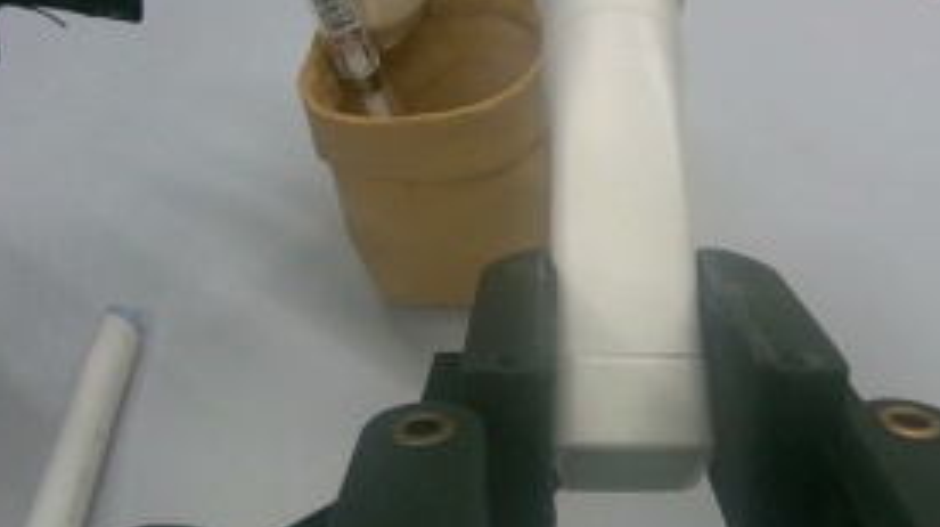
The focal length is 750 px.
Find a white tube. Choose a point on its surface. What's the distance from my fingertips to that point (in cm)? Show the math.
Where the fingertips would meet: pixel (628, 361), depth ~ 11.2 cm
White tube: pixel (634, 429), depth ~ 7.8 cm
Ahead = object depth - fingertip depth = 7.8 - 11.2 = -3.4 cm
Right of the fingertips ~ -0.2 cm
Down from the fingertips ~ 0.5 cm
Total distance = sqrt(ahead**2 + right**2 + down**2) = sqrt((-3.4)**2 + (-0.2)**2 + 0.5**2) = 3.4 cm
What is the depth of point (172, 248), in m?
0.262
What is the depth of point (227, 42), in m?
0.348
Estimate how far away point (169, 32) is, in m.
0.358
